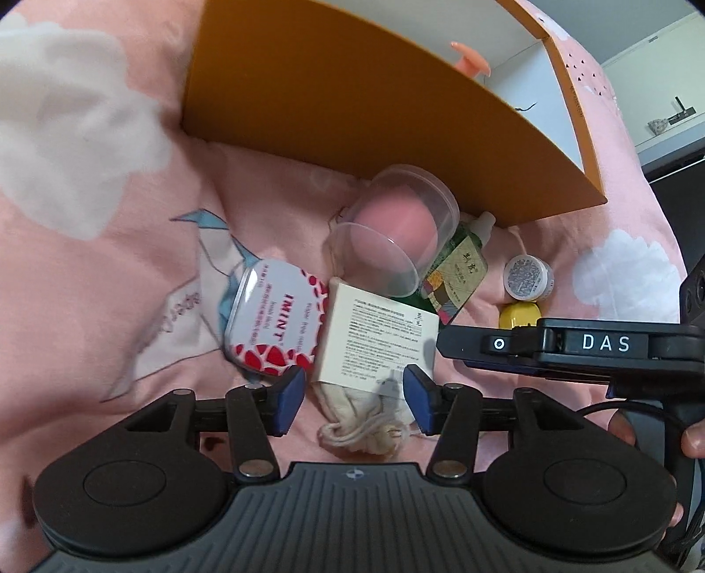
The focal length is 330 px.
less depth (the yellow tape measure @ <520, 315> vs the white carton @ <375, 340>):
The white carton
the grey jar @ <527, 278> camera distance:
257 mm
Euclidean distance the yellow tape measure @ <520, 315> to the green spray bottle @ <458, 269>:
95 mm
depth reading for the red-and-white IMINT tin @ <273, 318>:
172 mm
Euclidean the white carton @ <375, 340>–the pink sponge @ <397, 221>:
68 mm
